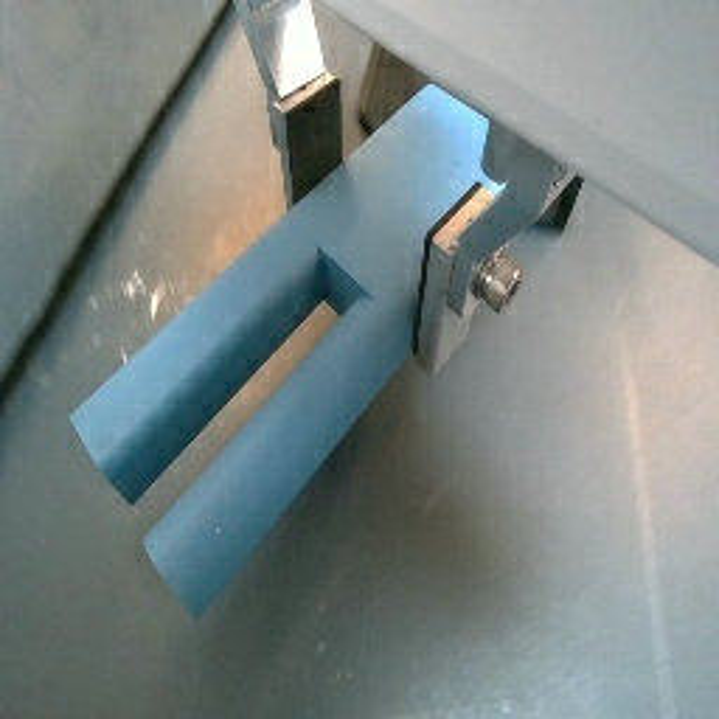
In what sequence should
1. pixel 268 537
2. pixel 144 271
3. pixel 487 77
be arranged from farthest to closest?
pixel 144 271
pixel 268 537
pixel 487 77

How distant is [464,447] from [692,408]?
0.308 feet

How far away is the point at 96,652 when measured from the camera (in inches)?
5.47

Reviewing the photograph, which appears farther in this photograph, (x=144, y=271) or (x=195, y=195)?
(x=195, y=195)

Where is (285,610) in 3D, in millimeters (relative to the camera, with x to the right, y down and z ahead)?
(-22, 62, 144)

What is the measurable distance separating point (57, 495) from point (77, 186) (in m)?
0.113

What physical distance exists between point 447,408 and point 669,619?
0.088m

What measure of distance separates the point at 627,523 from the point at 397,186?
121mm

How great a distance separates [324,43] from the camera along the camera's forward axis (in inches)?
11.63

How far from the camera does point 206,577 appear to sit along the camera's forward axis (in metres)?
0.106

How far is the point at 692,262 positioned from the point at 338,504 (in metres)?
0.189

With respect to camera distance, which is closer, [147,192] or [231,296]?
[231,296]

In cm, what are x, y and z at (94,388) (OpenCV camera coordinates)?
(-10.7, 0.9, 18.1)

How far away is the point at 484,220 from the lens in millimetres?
107

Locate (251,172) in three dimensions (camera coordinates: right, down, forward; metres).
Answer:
(-0.054, -0.077, 0.239)

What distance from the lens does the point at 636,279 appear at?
203mm

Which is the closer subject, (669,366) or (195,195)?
(669,366)

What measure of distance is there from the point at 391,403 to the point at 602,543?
83mm

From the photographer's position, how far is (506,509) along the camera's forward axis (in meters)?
0.157

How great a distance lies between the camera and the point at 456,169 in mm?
153

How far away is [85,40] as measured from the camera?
226mm

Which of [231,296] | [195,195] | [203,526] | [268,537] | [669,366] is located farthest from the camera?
[195,195]

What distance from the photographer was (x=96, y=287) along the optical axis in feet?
0.672
